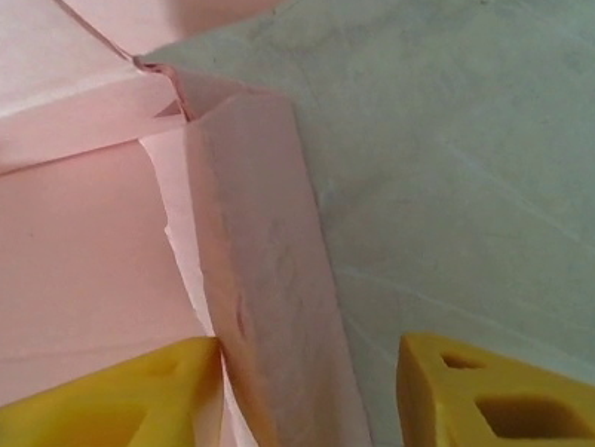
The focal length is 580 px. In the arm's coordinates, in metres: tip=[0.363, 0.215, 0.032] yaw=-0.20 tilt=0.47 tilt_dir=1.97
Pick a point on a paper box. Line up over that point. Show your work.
Paper box: pixel (57, 208)
Going straight down, the gripper lands at: (308, 367)
Offset right in the picture ~ -0.062 m
Offset up in the picture ~ 0.020 m
Picture right, in the arm's axes = (cos(yaw), sin(yaw)) = (cos(-0.20), sin(-0.20)) = (0.980, -0.199)
Picture up, in the arm's axes = (-sin(yaw), cos(yaw)) = (0.199, 0.980)
Move = offset right * picture right + offset up * picture up = -0.062 * (0.980, -0.199) + 0.020 * (0.199, 0.980) = (-0.057, 0.032) m
Target = tip + move = (0.363, 0.215) + (-0.057, 0.032) = (0.306, 0.247) m
Length of the move = sqrt((-0.057)**2 + 0.032**2) = 0.065 m
Lined up before the move (within 0.02 m)? 0.065 >= 0.02, so no
